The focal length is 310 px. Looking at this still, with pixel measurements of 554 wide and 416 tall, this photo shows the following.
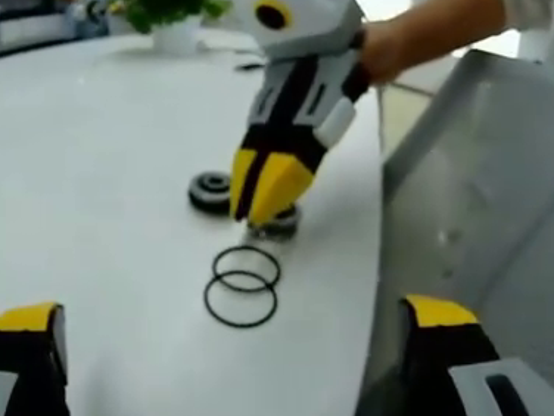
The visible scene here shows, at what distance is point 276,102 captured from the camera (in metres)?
0.217

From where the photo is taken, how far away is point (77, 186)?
0.236 metres

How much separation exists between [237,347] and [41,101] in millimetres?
498

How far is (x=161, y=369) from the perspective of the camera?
0.446ft

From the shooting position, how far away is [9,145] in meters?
0.263

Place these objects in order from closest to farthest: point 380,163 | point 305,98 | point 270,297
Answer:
point 270,297, point 305,98, point 380,163

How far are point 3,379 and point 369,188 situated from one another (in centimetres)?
32.8

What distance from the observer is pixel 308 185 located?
7.83 inches

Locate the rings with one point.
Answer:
(233, 314)

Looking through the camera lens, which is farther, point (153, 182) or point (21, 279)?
point (153, 182)

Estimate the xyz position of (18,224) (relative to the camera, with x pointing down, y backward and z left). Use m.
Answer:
(0.022, -0.180, 0.194)

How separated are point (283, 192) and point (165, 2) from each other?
0.805m

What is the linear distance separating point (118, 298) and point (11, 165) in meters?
0.212

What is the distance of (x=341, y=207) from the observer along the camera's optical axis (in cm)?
28.7

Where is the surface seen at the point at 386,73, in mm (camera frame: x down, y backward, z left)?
(-111, -242, -99)

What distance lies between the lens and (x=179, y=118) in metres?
0.398

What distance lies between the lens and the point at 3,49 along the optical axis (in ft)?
4.314

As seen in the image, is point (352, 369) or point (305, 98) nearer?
point (352, 369)
